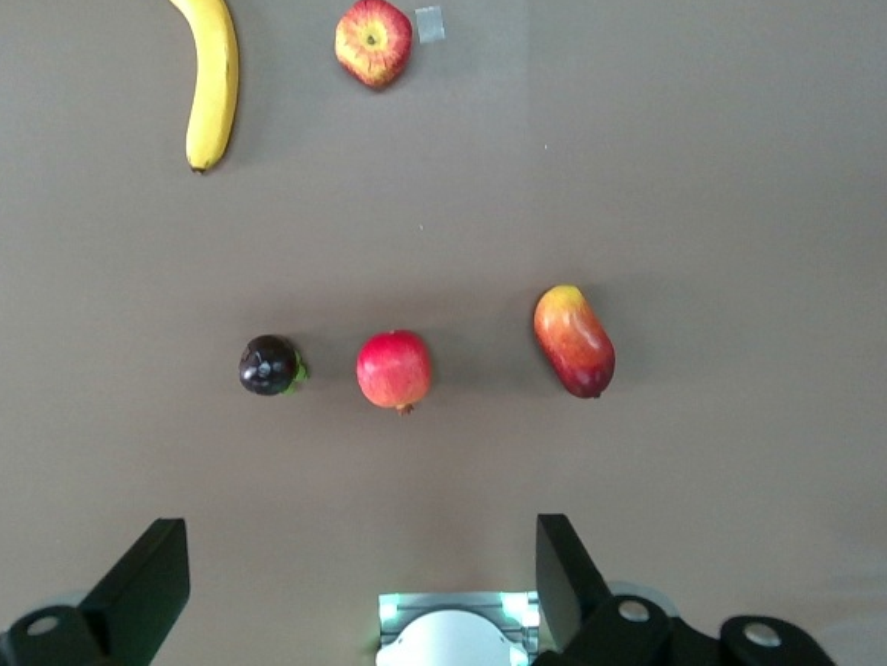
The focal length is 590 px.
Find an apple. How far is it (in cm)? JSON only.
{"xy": [373, 38], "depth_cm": 51.3}
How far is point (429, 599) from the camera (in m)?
0.725
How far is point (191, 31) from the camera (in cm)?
56.7
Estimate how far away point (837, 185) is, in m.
0.581
